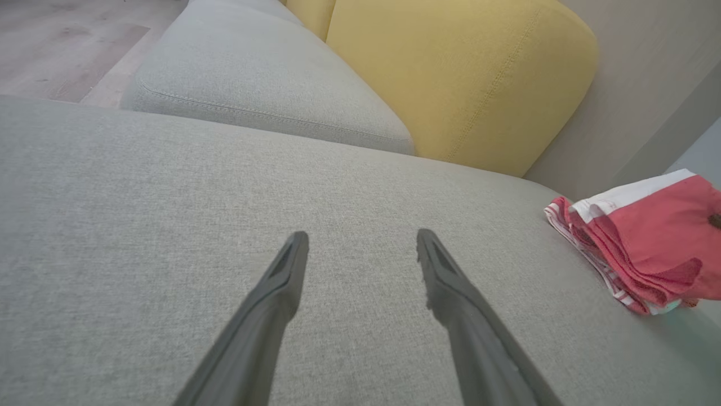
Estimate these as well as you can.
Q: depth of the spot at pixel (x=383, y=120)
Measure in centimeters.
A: Somewhere near 60.9 centimeters.
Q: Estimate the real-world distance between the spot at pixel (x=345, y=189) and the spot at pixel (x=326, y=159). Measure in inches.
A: Roughly 2.6 inches.
